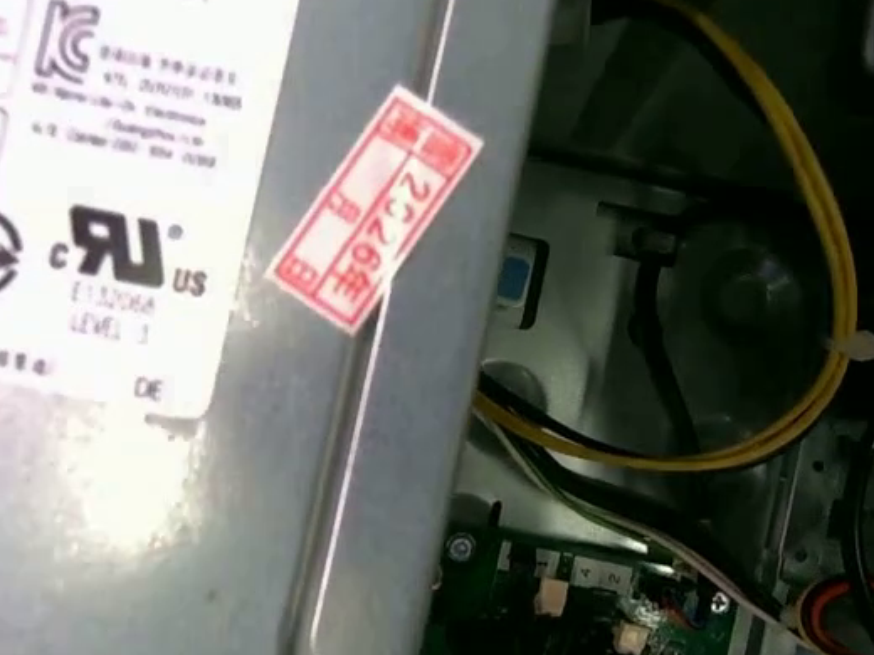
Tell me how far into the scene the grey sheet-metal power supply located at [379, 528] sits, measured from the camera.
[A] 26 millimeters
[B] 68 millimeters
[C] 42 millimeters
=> [C]
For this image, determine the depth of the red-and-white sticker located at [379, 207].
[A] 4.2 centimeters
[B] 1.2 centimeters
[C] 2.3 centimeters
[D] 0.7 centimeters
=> [A]
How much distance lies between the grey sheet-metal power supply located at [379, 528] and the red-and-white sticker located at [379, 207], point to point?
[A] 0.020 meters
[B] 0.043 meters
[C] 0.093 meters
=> [A]
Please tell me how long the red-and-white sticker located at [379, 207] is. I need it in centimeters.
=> 1.5 centimeters
